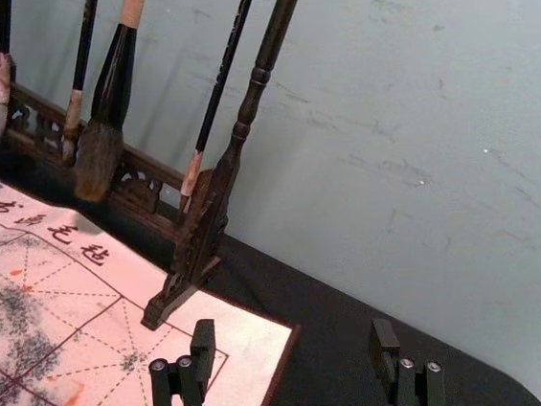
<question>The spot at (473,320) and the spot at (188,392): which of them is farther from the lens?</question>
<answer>the spot at (473,320)</answer>
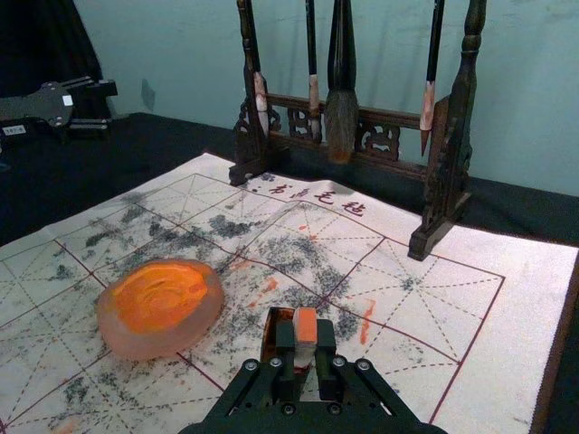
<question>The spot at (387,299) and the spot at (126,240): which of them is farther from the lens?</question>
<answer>the spot at (126,240)</answer>
